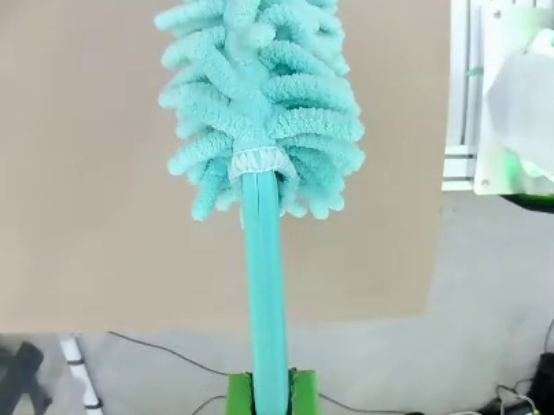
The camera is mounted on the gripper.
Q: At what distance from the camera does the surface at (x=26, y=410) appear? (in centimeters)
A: I'd say 160.0cm.
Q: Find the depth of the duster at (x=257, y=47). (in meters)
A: Approximately 0.130m.
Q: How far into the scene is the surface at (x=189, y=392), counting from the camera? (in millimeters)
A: 1708mm or so.
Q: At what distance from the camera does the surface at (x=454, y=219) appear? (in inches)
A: Roughly 57.2in.
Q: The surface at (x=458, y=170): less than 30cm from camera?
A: No.
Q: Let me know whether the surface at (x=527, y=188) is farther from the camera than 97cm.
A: No.
